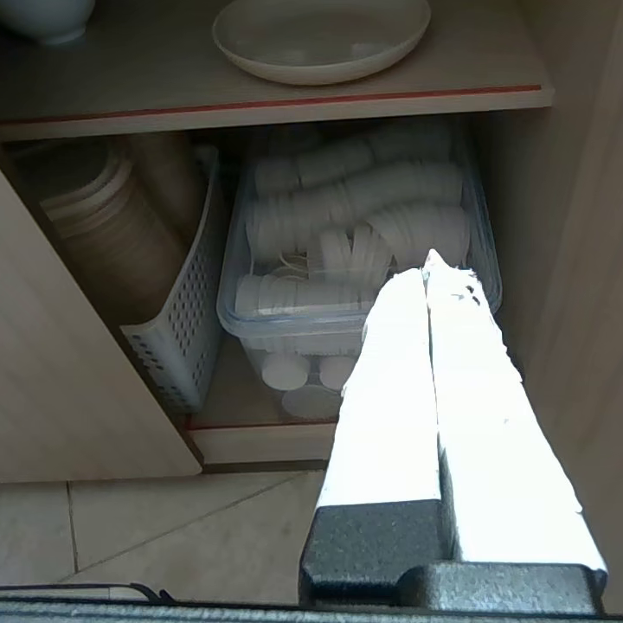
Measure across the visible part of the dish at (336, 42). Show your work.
Real size ≈ 18.6 cm
Edges: (215, 42), (417, 42)
Size in pixels = 417 - 215 = 202 px
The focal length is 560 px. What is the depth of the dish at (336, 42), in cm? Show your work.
Distance from the camera = focal length * real size / size in pixels = 560 * 18.6 / 202 = 51.6 cm
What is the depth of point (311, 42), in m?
0.552
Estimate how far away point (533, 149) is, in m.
0.525
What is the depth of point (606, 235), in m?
0.379
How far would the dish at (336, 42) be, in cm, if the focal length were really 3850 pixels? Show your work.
Distance from the camera = focal length * real size / size in pixels = 3850 * 18.6 / 202 = 354.5 cm
